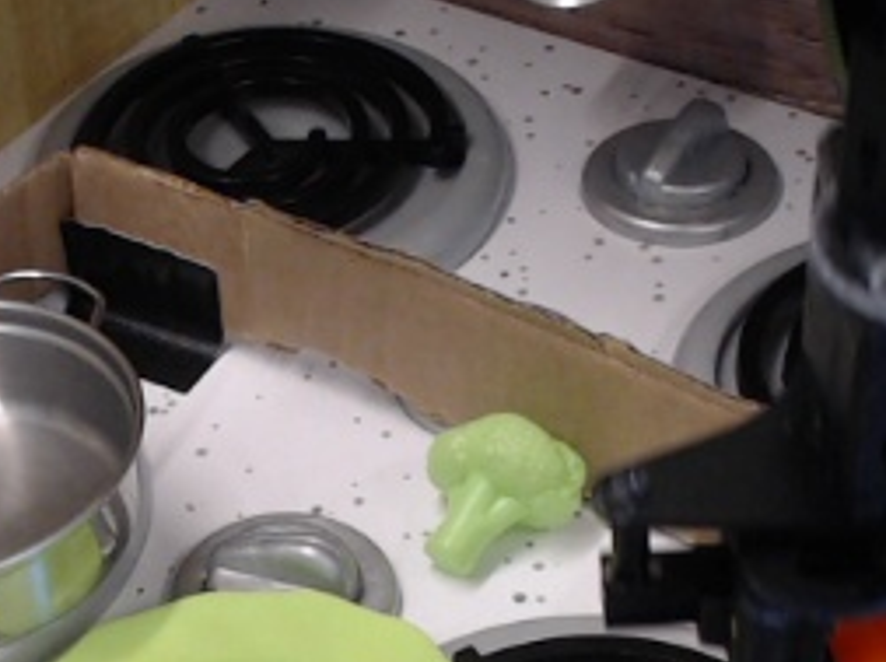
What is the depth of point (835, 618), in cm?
35.1
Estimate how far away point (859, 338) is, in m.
0.306
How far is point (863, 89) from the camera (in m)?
0.288
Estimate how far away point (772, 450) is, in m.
0.341
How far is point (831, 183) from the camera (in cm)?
32.2
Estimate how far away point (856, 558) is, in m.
0.347
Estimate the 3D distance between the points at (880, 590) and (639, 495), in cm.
4.4
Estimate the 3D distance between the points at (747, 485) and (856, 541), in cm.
2.7
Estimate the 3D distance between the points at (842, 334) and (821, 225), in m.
0.020
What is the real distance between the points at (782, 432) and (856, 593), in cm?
2.9
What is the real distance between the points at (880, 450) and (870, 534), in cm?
1.7
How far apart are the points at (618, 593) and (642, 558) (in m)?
0.007
